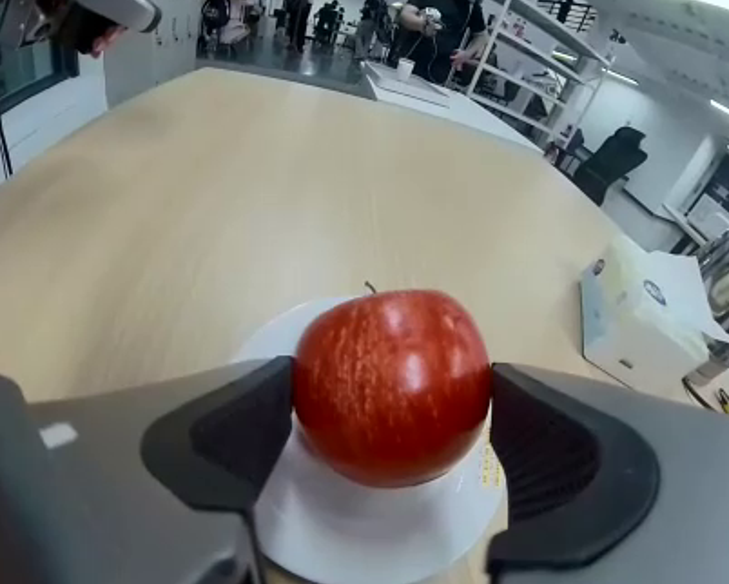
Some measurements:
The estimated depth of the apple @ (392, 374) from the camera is 73 millimeters.
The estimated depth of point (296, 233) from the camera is 225 millimeters.
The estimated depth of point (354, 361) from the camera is 76 millimeters.
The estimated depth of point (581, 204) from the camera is 481 millimeters.
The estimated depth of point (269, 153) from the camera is 296 millimeters.
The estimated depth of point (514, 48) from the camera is 2074 millimeters.
